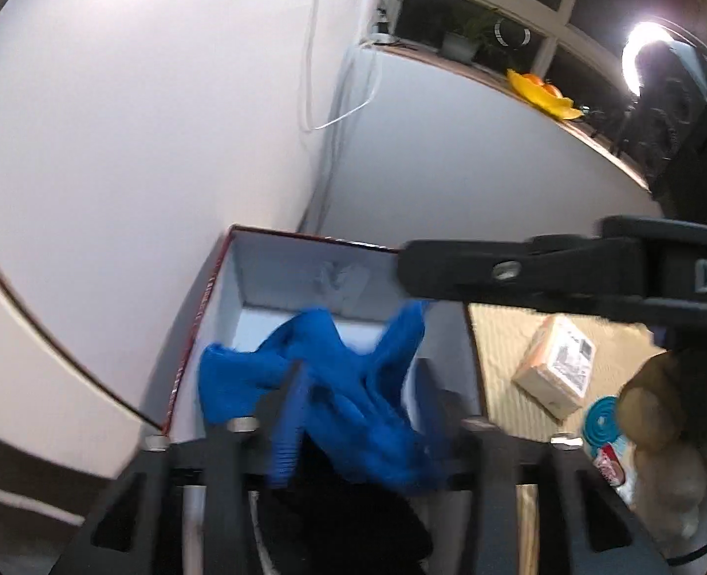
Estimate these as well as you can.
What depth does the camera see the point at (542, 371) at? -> 25.6 cm.
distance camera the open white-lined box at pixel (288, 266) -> 25.1 cm.
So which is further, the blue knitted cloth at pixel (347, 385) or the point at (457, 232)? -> The point at (457, 232).
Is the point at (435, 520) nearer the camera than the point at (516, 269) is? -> No.
